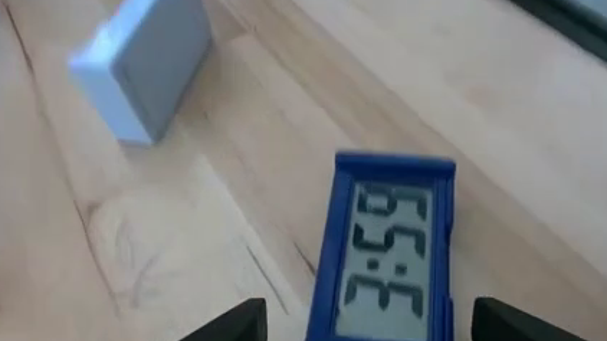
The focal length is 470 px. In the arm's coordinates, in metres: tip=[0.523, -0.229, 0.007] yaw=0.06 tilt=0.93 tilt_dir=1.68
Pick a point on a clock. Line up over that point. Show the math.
Clock: pixel (386, 282)
Where the gripper would land: (373, 319)
Gap right in the picture ≈ 0.004 m
Gap up in the picture ≈ 0.010 m
Picture right, in the arm's axes = (cos(yaw), sin(yaw)) = (cos(0.06), sin(0.06)) = (0.998, 0.060)
Picture up, in the arm's axes = (-sin(yaw), cos(yaw)) = (-0.060, 0.998)
Move = gap right · picture right + gap up · picture up = 0.004 · (0.998, 0.060) + 0.010 · (-0.060, 0.998) = (0.003, 0.010) m
New position = tip + move = (0.523, -0.229) + (0.003, 0.010) = (0.526, -0.219) m
Length of the move = √(0.003² + 0.010²) = 0.010 m
Lined up already (within 0.02 m)? 0.010 < 0.02, so yes
